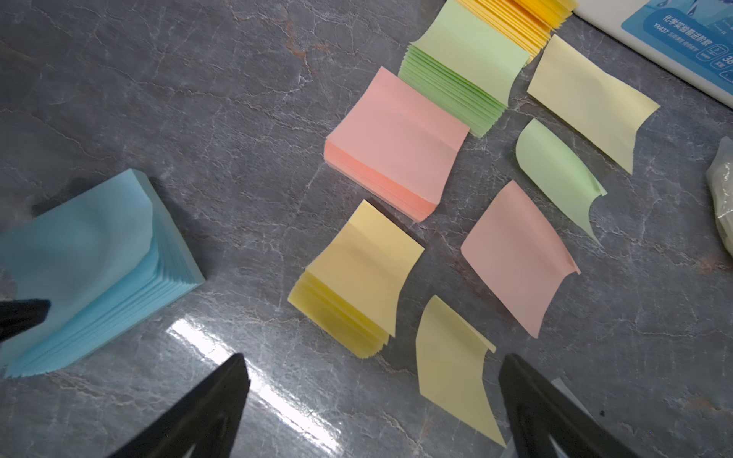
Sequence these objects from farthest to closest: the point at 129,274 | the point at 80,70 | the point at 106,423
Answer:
1. the point at 80,70
2. the point at 106,423
3. the point at 129,274

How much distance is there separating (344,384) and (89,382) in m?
0.147

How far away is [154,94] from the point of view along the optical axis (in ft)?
0.581

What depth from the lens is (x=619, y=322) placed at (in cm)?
19.5

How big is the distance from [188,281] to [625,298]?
0.307 meters

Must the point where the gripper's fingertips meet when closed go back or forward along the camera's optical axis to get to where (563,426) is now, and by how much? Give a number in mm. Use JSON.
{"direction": "back", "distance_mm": 27}

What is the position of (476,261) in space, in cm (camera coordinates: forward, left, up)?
(17.7, -7.1, -2.5)

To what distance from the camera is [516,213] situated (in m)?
0.192

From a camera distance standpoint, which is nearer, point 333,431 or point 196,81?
point 333,431

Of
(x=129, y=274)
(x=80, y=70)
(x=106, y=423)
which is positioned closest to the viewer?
(x=129, y=274)

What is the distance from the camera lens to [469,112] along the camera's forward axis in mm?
187

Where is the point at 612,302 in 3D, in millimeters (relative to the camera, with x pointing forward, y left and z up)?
(197, -184, -57)

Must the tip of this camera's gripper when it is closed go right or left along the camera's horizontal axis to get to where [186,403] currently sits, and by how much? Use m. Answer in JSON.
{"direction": "left", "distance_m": 0.052}

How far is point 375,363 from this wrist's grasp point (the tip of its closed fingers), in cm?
8.3

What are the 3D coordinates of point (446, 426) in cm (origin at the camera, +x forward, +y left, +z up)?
(16.9, -4.8, -12.4)

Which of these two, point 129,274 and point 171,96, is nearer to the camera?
point 129,274

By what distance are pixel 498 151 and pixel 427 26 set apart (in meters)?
0.113

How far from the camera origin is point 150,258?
0.430ft

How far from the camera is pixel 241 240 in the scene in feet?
0.559

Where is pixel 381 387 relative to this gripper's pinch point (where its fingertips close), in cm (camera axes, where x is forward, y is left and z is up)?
(7.2, -0.5, -4.9)

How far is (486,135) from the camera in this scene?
0.204 m

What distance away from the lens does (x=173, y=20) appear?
0.186 m

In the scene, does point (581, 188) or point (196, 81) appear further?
point (581, 188)

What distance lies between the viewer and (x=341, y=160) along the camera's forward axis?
165 millimetres

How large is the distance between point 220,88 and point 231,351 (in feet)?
0.546

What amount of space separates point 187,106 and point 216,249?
96 millimetres

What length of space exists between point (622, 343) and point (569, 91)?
0.622 ft
